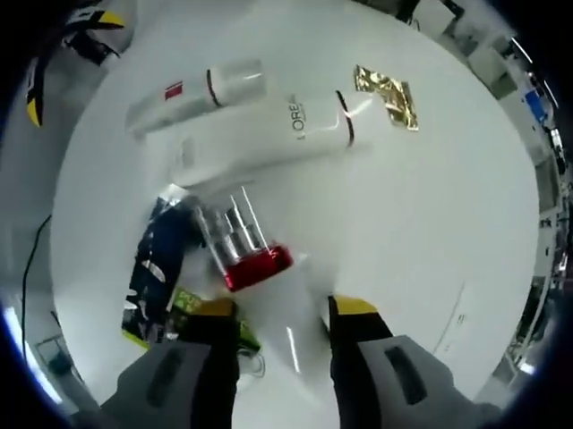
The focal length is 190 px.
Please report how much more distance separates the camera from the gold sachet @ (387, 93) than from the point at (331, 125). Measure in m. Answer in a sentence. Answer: Relative to the camera, the gold sachet @ (387, 93) is deeper than the point at (331, 125) by 0.032 metres.
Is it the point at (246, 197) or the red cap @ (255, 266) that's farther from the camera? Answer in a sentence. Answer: Comparing the point at (246, 197) with the red cap @ (255, 266), the object at greater depth is the point at (246, 197).
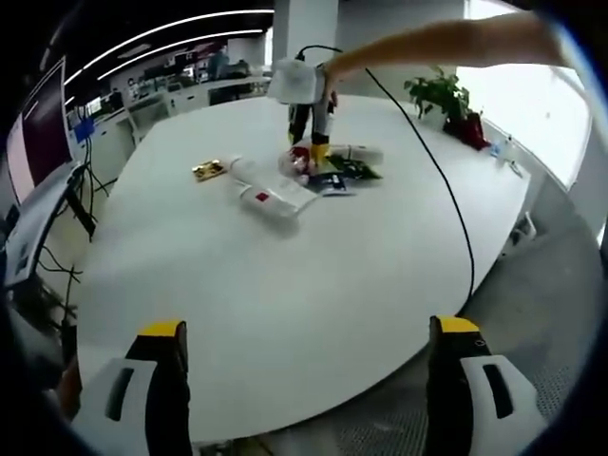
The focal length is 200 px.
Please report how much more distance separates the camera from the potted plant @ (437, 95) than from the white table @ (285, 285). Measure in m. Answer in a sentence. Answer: Relative to the camera, the potted plant @ (437, 95) is deeper than the white table @ (285, 285) by 0.437 metres.
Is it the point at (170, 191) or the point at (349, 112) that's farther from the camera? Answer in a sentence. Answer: Comparing the point at (170, 191) with the point at (349, 112), the object at greater depth is the point at (349, 112).
